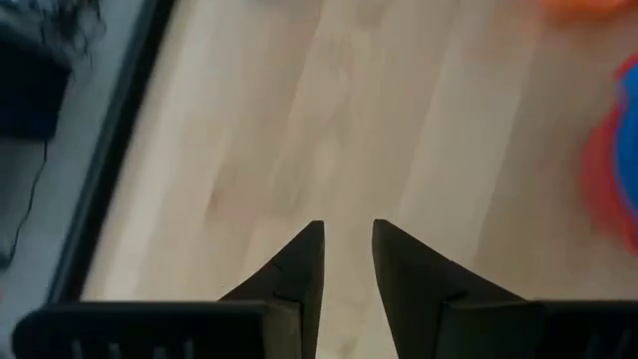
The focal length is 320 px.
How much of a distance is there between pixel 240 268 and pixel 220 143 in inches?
3.93

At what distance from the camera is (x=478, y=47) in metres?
0.188

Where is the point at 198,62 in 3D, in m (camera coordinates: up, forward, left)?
(0.106, 0.282, 0.108)

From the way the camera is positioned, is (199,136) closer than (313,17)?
No

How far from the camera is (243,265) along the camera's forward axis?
0.233m

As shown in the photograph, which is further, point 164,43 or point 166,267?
point 164,43

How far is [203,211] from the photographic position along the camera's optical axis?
0.255m

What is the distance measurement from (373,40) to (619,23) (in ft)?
0.423

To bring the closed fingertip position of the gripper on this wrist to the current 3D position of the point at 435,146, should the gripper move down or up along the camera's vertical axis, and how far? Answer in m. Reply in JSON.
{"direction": "up", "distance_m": 0.041}

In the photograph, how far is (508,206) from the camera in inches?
6.69

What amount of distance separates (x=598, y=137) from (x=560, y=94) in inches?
1.11

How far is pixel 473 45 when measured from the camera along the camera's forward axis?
0.623ft

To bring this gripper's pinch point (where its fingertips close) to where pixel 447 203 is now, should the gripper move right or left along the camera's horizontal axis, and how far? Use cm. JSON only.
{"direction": "right", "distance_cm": 6.1}

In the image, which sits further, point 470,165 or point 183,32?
point 183,32

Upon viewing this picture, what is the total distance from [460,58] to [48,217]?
38.6 centimetres

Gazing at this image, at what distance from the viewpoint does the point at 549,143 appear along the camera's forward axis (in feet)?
0.546

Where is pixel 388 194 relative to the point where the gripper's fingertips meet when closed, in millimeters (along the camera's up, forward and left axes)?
(12, 88, -30)

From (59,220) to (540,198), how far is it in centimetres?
38.5

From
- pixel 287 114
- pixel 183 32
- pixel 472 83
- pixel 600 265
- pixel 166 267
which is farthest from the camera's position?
pixel 183 32

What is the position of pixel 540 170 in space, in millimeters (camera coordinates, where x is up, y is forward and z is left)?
(7, 166, -114)

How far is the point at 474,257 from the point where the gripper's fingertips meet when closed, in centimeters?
9.8

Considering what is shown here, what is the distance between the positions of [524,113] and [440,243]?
8.4cm

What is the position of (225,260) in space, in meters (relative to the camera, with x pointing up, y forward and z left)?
(-0.058, 0.239, 0.071)

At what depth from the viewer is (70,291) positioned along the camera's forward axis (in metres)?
0.291

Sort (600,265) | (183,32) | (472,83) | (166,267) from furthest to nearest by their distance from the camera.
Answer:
(183,32) → (166,267) → (472,83) → (600,265)

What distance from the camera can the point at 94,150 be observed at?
29.7 cm

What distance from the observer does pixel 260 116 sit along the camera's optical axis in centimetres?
24.6
